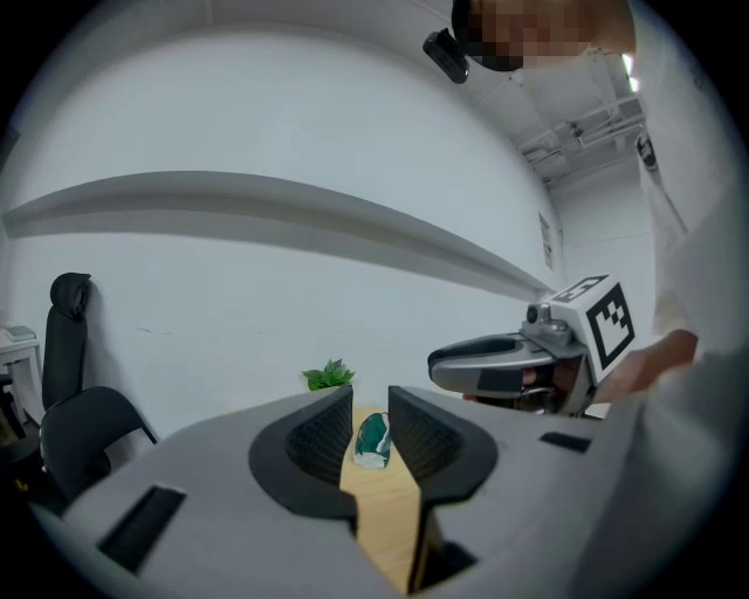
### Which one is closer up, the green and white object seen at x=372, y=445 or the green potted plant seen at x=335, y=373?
The green and white object.

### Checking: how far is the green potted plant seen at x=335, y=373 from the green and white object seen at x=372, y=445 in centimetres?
28 centimeters.

